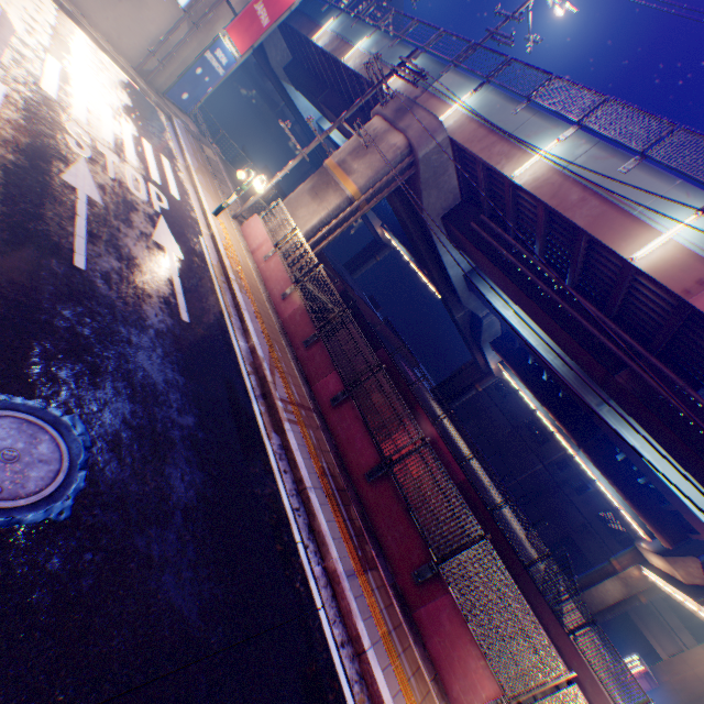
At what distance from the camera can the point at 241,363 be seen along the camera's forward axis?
8492 mm

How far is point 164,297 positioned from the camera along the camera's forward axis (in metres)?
7.48

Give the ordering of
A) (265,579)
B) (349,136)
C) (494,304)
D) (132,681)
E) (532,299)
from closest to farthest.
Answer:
(132,681) < (265,579) < (532,299) < (494,304) < (349,136)

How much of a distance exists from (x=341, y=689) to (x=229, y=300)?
8825mm

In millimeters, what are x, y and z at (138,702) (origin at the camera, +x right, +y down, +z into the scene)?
(-1879, 3077, 3092)

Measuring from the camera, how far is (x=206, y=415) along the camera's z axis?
20.5ft

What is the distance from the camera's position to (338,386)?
10.1 m

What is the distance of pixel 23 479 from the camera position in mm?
3412

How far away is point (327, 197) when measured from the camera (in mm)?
15891

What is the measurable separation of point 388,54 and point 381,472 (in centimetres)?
2153

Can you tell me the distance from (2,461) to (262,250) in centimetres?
1201

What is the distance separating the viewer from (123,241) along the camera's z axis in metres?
7.53

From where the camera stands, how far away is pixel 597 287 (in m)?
12.4

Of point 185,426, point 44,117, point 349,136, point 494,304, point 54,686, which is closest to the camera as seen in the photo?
point 54,686

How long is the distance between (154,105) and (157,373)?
18715 mm

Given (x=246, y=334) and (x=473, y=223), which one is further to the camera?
(x=473, y=223)

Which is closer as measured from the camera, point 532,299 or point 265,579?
point 265,579

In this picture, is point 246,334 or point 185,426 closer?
point 185,426

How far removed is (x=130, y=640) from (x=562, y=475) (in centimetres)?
5177

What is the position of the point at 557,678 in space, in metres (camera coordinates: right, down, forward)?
(3.47, 5.52, 5.96)

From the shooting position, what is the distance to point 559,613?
1427 centimetres

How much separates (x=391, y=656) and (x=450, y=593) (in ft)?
5.79

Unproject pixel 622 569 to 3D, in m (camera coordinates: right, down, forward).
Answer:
(22.58, 18.17, 29.44)
